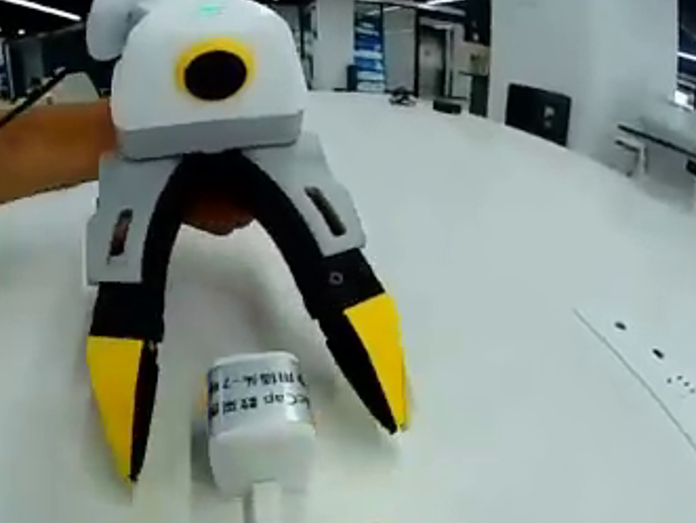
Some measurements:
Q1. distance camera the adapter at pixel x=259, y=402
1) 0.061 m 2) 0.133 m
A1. 2)

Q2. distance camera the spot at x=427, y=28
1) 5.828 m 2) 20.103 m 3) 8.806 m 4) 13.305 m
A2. 1)

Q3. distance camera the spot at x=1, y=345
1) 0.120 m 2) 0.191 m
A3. 2)

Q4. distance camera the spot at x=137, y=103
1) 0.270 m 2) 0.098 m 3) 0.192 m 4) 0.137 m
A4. 4)

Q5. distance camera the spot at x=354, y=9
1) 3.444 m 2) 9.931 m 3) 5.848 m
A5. 3)

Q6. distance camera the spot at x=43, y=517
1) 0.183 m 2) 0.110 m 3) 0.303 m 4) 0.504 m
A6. 2)

